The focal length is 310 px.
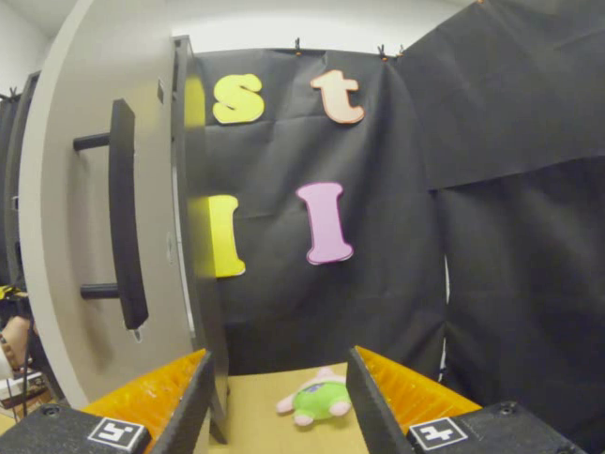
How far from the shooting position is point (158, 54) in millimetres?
364

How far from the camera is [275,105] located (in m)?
1.119

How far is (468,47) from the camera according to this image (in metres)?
0.763

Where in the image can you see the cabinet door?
(88, 203)

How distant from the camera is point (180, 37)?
48.9cm

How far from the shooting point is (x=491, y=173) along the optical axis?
83.4cm

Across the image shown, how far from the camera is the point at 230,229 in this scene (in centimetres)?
106.4

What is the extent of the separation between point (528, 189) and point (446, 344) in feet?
2.627

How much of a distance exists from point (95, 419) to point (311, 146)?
3.734 feet

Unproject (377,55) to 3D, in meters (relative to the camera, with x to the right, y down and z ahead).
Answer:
(0.366, -0.904, 1.168)

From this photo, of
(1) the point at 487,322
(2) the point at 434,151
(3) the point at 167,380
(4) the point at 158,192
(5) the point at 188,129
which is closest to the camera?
(3) the point at 167,380

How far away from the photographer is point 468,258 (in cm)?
98.2

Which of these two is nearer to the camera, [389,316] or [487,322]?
[487,322]

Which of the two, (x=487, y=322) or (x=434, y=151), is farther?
(x=434, y=151)

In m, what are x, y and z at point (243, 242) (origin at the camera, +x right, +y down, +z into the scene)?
(-0.212, 0.063, 1.069)

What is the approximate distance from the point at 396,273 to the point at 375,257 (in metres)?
0.113

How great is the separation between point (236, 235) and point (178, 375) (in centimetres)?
97.2

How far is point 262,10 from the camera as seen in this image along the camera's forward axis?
3.850 feet
